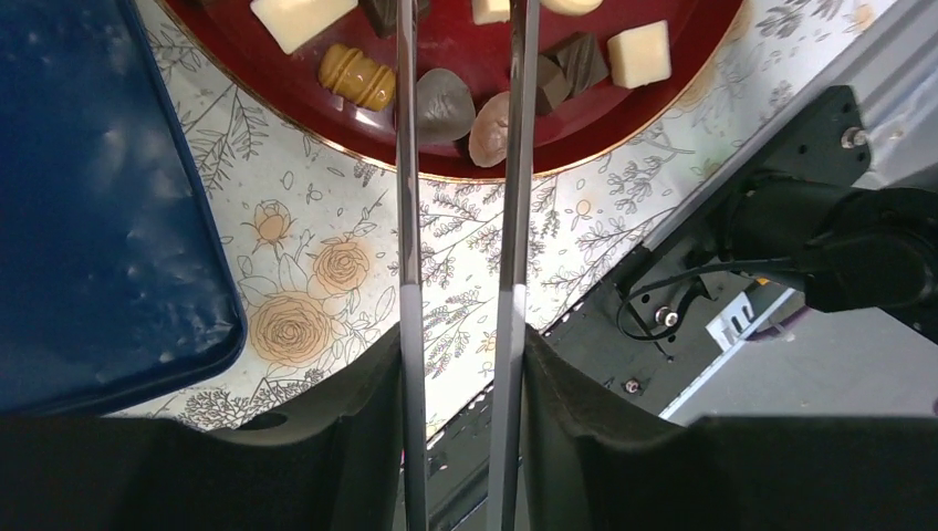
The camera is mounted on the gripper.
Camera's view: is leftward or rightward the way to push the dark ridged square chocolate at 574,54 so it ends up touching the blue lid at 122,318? leftward
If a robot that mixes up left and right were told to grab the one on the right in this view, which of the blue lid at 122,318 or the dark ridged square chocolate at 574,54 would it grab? the blue lid
